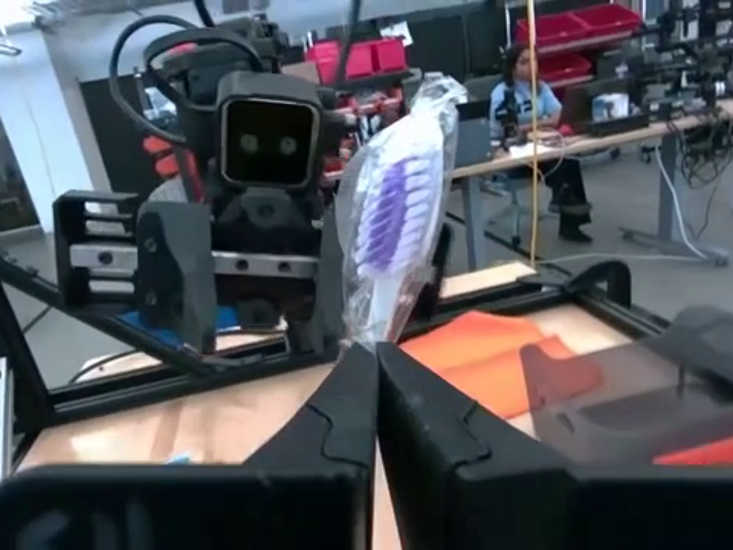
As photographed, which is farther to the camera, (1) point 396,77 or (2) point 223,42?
(1) point 396,77

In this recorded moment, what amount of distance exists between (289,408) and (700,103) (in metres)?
2.846

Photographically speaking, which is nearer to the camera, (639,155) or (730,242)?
(730,242)

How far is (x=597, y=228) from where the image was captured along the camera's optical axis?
11.250 ft

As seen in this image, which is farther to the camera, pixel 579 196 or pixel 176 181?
pixel 579 196

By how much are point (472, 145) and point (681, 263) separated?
139.2 centimetres

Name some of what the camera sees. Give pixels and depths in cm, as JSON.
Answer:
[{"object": "wrapped toothbrush", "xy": [390, 199], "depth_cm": 11.0}]

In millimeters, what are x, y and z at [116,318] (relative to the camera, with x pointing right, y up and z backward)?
(-306, -53, -578)

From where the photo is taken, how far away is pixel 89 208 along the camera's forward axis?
0.689 ft

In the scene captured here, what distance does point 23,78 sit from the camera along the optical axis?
4.296 m

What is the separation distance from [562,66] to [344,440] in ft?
17.105

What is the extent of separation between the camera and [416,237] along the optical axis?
0.109 metres

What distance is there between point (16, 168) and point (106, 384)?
5079mm

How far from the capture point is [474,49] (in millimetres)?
4795

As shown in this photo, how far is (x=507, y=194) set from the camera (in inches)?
151.52

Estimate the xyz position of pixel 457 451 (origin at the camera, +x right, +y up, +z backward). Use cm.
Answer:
(1.1, -2.2, -6.2)

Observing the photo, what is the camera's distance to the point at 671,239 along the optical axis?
2876 millimetres

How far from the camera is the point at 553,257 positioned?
3082 millimetres
